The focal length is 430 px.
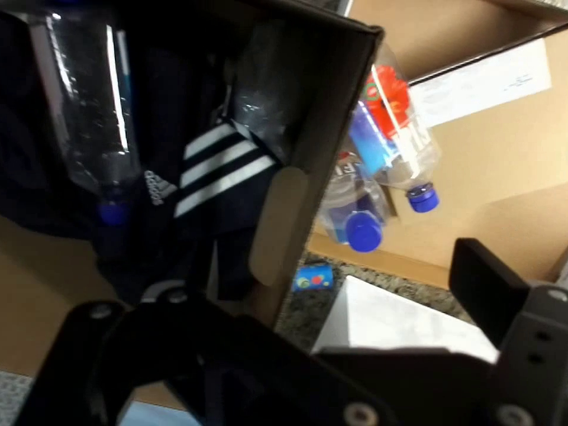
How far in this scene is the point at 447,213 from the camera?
52.9 cm

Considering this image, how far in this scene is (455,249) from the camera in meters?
0.162

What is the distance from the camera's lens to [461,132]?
0.483 meters

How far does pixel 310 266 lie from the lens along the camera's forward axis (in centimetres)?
57.8

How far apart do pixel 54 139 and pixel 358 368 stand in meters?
0.375

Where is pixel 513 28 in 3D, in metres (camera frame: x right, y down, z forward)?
(0.243, -0.196, 0.479)

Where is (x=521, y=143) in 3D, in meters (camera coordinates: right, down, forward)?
(0.252, -0.074, 0.480)

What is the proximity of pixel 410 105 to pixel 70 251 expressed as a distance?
40.3 cm

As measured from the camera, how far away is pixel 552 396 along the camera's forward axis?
0.251 ft

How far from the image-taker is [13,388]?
1.699 ft

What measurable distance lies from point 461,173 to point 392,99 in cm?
14.0

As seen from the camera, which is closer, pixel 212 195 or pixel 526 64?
pixel 212 195

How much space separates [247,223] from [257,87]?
4.88 inches

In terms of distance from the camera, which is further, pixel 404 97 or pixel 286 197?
pixel 404 97

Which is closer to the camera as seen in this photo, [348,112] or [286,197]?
[348,112]

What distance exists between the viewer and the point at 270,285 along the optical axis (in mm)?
353

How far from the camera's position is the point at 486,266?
141mm
